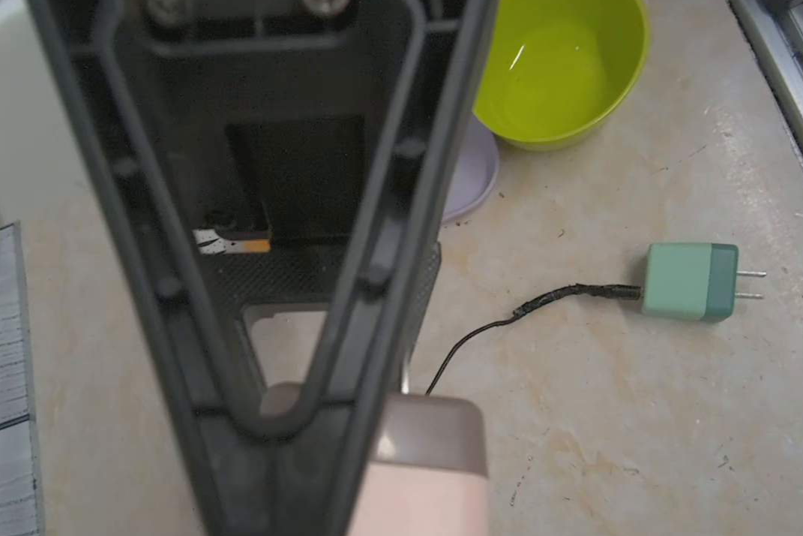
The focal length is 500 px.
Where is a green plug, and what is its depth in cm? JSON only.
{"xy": [690, 287], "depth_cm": 29.7}
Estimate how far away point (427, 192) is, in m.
0.066
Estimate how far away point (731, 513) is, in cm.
29.6
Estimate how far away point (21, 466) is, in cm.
53.0
